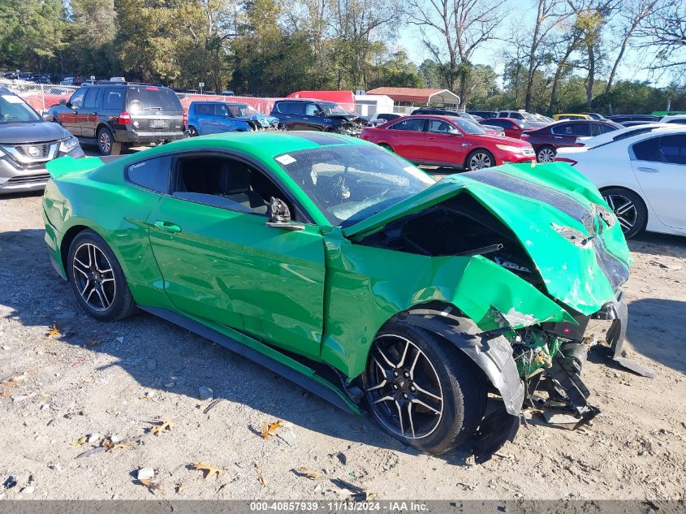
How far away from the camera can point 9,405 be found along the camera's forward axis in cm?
331

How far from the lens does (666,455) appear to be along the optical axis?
289 centimetres

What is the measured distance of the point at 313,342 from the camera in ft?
10.5

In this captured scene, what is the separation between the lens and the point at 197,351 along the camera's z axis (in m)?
4.00

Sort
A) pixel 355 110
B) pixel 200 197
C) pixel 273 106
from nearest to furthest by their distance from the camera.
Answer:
1. pixel 200 197
2. pixel 273 106
3. pixel 355 110

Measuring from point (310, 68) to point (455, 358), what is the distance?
54039 millimetres

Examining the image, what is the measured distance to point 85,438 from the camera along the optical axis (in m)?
3.02

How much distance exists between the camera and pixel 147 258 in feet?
13.0

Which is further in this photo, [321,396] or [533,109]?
[533,109]

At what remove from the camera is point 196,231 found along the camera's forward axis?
360cm

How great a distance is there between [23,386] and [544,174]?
385 cm

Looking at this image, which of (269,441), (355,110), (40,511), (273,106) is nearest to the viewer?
(40,511)

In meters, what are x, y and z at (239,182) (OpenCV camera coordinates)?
(-0.82, -0.59, 4.24)

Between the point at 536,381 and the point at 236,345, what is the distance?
74.3 inches

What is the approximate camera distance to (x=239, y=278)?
11.3 ft

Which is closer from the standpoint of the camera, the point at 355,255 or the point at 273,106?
the point at 355,255

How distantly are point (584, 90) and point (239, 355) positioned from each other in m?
58.8

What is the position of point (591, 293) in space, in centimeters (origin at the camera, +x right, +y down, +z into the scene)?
(131, 19, 285)

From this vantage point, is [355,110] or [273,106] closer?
[273,106]

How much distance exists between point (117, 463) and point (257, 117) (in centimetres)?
1607

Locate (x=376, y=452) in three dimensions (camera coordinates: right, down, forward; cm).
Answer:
(18, 106, 292)

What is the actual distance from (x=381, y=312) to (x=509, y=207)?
88 cm

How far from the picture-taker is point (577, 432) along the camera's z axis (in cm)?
309
